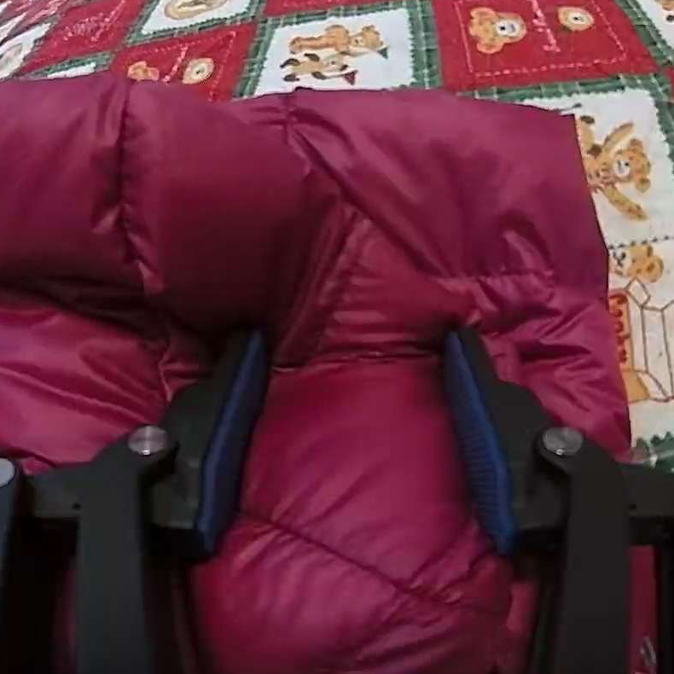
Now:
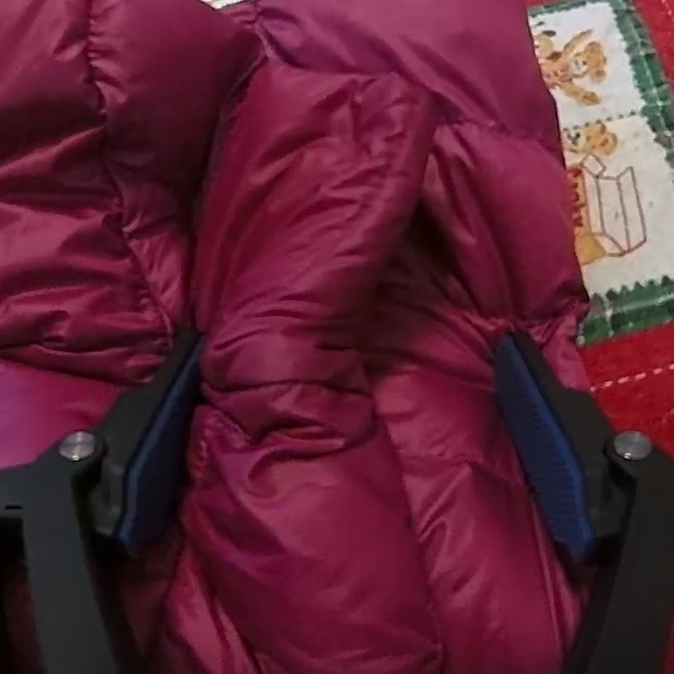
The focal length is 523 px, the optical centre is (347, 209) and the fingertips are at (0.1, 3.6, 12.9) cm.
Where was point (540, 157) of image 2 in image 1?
[591, 306]
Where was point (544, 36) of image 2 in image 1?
[583, 123]
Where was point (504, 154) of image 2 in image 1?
[557, 304]
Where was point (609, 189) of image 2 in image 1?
[653, 322]
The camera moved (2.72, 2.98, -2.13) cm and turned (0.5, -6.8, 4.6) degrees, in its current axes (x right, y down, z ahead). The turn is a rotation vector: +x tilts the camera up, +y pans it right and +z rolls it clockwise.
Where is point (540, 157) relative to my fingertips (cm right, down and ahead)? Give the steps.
Match in image 1: (591, 306)
Lens distortion: too large to triangulate
Estimated depth ≈ 11.2 cm
Right of the camera ≈ 4.4 cm
Down from the camera ≈ -1.2 cm
From the fingertips = (right, down, depth) − fingertips = (4.4, -1.2, 11.2) − (0.1, 3.6, 12.9) = (4.3, -4.8, -1.7) cm
Between the fingers? no
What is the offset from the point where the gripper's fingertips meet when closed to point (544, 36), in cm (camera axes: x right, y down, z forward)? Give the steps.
Match in image 1: (583, 123)
Lens distortion: noticeable, but triangulation still works here
Corrected for the turn = (583, 123) rotated by (-0.5, 6.8, -4.6) degrees = (654, 100)
Disparity in x = 654 − 544 = 110 px
Pixels from centre = 654 − 347 = 307 px
Depth = (focal length × move right − pixels from centre × move ahead) / disparity = (523 × 2.72 − 307 × (-2.13)) / 110 = (1422.56 − (-653.91)) / 110 = 2076.47 / 110 = 18.9 cm
Right of the camera ≈ 7.8 cm
Down from the camera ≈ -6.8 cm
From the fingertips = (right, down, depth) − fingertips = (7.8, -6.8, 18.9) − (0.1, 3.6, 12.9) = (7.7, -10.4, 6.0) cm
Between the fingers? no
